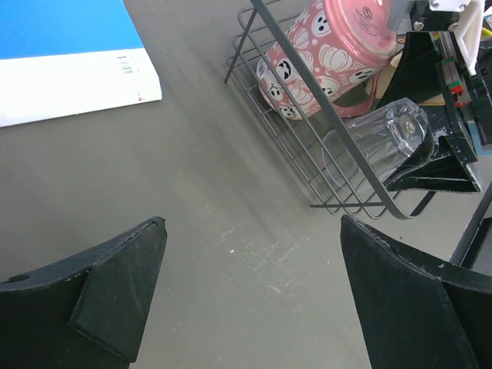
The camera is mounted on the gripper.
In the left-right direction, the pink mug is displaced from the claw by 7.2 cm right.
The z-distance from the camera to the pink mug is 23.9 cm.
